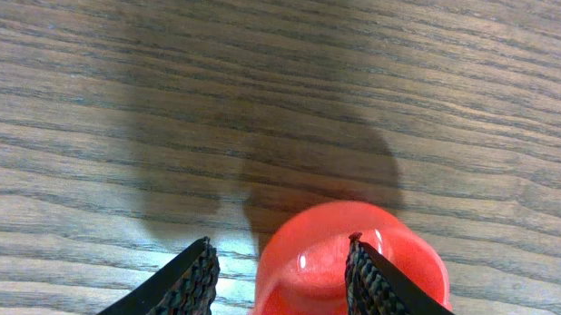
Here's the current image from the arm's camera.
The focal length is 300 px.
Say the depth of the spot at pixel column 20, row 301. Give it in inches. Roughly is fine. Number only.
4
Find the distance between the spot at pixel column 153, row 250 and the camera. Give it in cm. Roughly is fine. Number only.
12
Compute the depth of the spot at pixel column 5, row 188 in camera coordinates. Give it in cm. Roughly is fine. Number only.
10
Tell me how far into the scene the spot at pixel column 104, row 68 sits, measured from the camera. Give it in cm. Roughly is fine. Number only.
10
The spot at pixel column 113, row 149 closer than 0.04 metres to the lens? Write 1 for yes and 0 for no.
0
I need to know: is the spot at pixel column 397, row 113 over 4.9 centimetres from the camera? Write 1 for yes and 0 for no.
1
